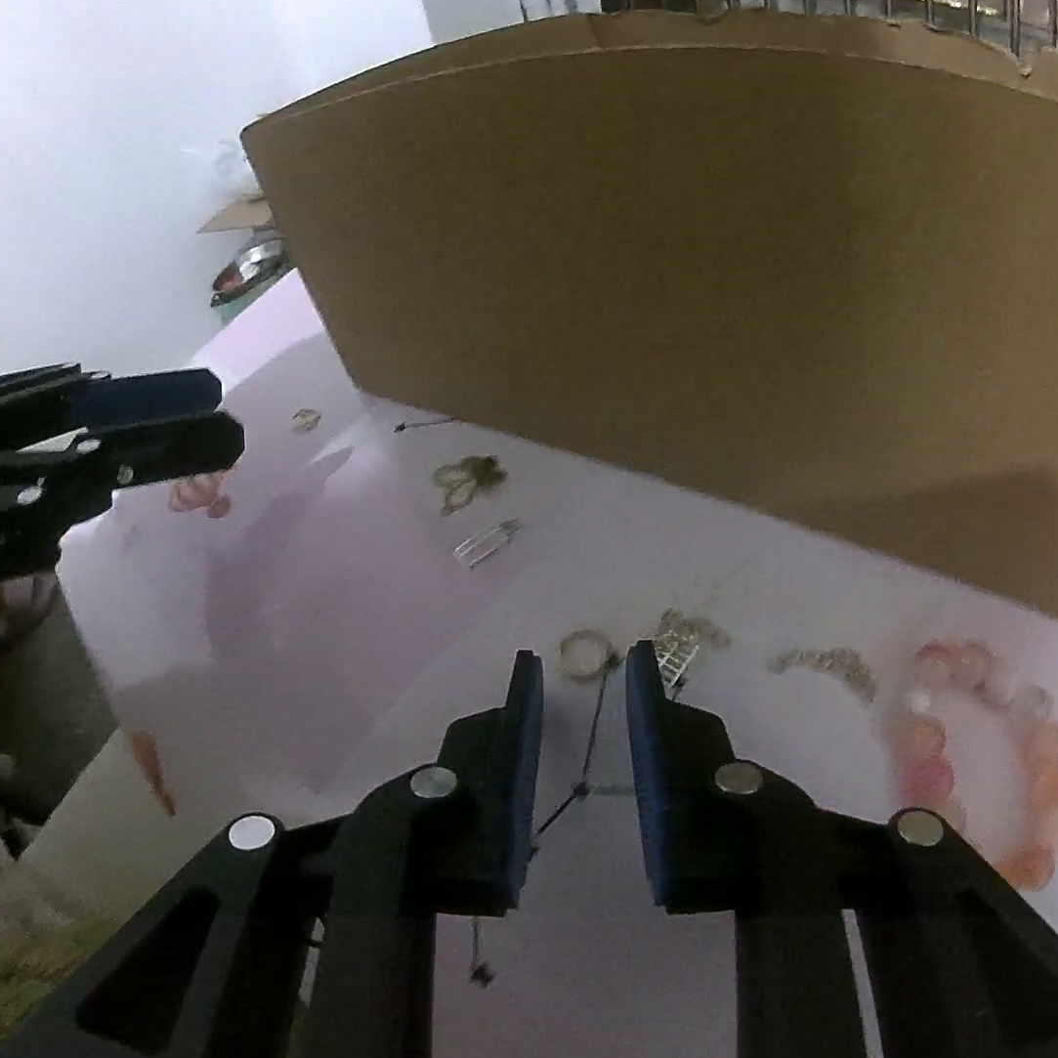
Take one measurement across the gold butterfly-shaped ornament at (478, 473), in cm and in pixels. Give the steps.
Real size ≈ 2.0 cm
Endpoints: (442, 492), (500, 463)
Size in pixels = √((500 - 442)² + (492 - 463)²) = 65 px
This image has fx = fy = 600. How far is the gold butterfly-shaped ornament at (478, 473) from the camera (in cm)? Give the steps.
Distance from the camera = focal length · real size / size in pixels = 600 · 2.0 / 65 = 18.5 cm
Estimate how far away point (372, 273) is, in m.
0.16
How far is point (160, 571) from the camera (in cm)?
18.9
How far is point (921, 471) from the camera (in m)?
0.11
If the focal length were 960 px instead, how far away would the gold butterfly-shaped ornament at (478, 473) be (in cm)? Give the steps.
Distance from the camera = focal length · real size / size in pixels = 960 · 2.0 / 65 = 29.5 cm
